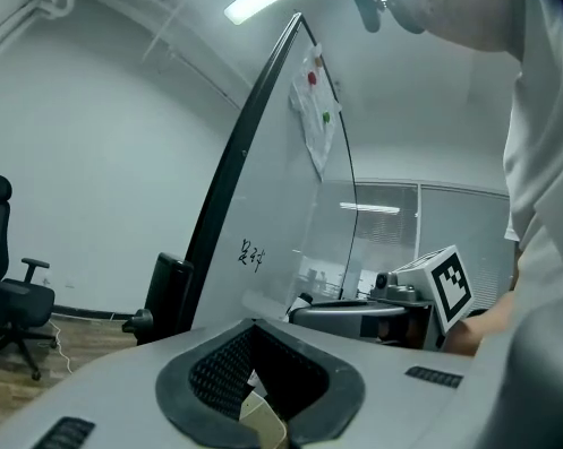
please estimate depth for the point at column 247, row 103 16.7 cm
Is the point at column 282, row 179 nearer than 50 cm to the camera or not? Yep
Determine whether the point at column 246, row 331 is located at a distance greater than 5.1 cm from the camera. Yep
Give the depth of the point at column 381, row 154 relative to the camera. 197.6 cm
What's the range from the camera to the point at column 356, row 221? 124.4 cm
